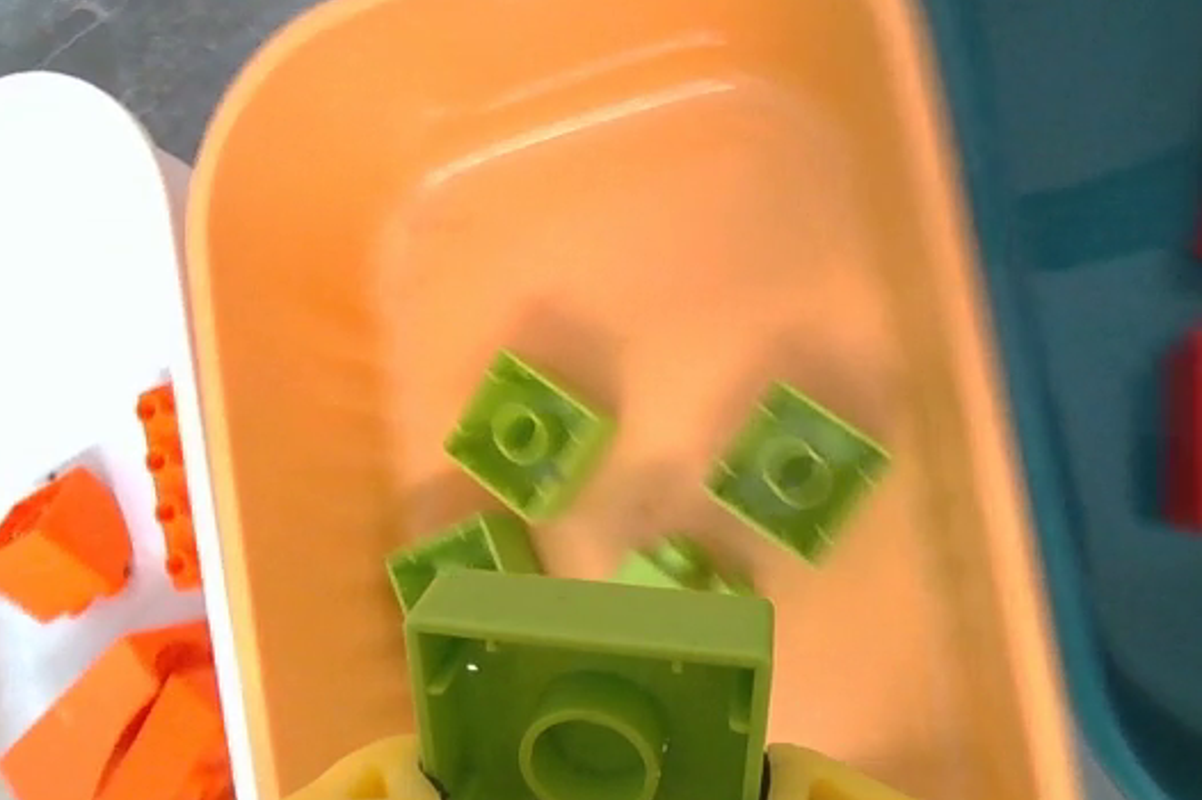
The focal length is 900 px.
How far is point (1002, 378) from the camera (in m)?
0.15
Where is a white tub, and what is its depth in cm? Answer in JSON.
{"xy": [14, 286], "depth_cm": 30.0}
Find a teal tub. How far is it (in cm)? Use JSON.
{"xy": [1111, 195], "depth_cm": 20.6}
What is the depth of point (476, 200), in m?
0.25
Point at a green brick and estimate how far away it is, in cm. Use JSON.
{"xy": [597, 698], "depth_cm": 7.4}
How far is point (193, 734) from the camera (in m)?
0.24
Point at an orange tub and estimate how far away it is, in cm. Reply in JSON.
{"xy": [677, 195], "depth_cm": 23.5}
